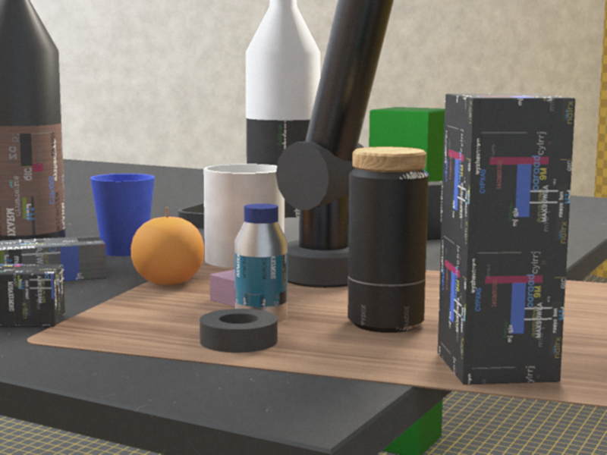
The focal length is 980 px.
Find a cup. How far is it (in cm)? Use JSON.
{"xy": [121, 208], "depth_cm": 111.2}
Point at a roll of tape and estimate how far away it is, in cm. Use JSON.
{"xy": [238, 331], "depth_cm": 75.9}
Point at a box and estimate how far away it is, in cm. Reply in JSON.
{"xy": [504, 236], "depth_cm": 67.5}
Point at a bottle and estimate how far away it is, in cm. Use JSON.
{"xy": [261, 262], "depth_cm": 83.5}
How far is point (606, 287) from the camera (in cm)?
98.5
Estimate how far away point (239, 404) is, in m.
0.654
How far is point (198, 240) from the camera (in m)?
0.973
